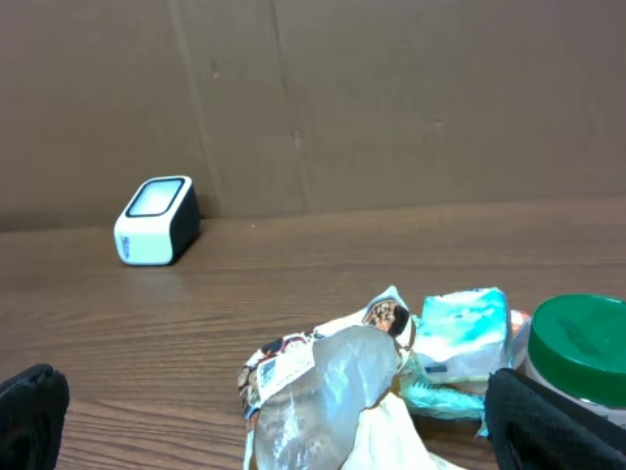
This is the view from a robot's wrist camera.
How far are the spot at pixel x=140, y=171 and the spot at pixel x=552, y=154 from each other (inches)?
23.9 in
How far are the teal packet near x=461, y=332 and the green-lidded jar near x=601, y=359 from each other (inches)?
2.6 in
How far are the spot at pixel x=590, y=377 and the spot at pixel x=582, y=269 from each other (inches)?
9.5 in
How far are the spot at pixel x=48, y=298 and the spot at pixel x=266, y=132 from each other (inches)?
14.6 in
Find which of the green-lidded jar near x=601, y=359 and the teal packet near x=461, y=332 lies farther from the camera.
The teal packet
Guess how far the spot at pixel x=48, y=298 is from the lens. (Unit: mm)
530 mm
